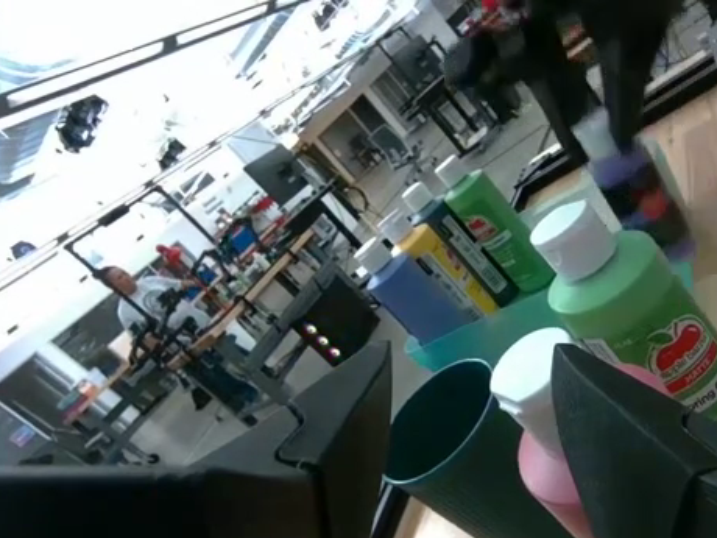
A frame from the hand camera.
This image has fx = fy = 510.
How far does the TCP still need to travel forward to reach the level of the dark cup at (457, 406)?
About 16.6 centimetres.
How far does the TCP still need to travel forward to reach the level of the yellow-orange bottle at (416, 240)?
About 36.8 centimetres.
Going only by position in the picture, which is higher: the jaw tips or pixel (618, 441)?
The jaw tips.
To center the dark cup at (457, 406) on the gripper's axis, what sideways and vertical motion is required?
Right: 0.2 centimetres, then down: 11.7 centimetres.
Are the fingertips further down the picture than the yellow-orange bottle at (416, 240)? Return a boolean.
True.
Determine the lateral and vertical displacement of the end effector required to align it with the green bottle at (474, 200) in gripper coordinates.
Right: 2.7 centimetres, then down: 3.5 centimetres.
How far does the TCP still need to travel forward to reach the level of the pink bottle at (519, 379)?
About 1.9 centimetres.
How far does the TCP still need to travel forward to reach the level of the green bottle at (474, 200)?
About 40.0 centimetres.
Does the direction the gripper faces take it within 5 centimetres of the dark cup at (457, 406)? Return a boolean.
False
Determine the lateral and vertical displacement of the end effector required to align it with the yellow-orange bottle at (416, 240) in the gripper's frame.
Left: 2.9 centimetres, then down: 6.8 centimetres.
